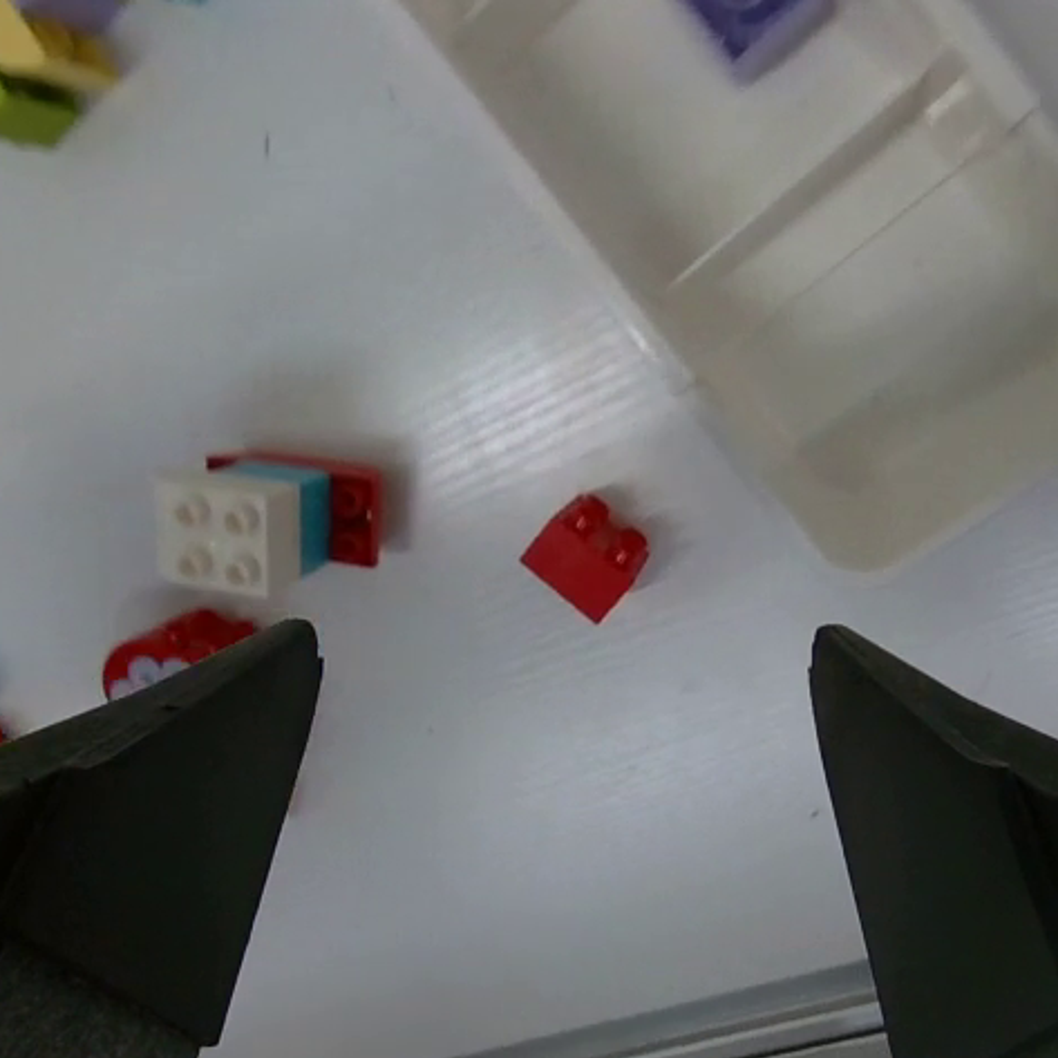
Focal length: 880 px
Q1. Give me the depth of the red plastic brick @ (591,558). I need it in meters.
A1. Somewhere near 0.265 m.

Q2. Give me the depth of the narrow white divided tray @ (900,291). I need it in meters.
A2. Somewhere near 0.254 m.

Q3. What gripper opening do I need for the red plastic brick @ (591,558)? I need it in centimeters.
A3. 3.0 cm, roughly.

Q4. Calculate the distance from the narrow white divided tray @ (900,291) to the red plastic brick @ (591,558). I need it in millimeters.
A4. My estimate is 119 mm.

